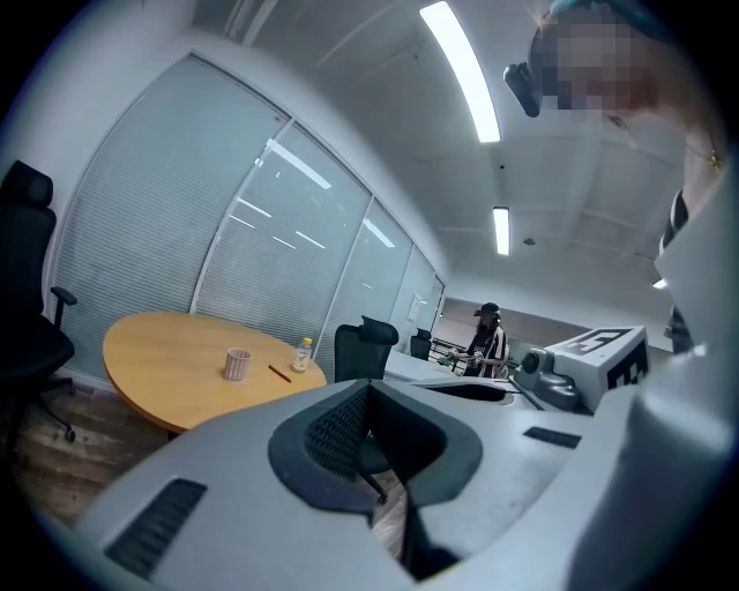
Query: depth from camera for point 397,135
Result: approximately 6.0 feet
Query: how far away is point 475,275 from the camera in this shot
Result: approximately 12.2 feet
Query: what depth is point 373,386 at
Result: approximately 0.3 feet
Query: Estimate the camera's range to point 507,316.
Result: approximately 11.0 feet
Query: At what distance from the camera does point 514,281 appear?
Result: approximately 10.6 feet
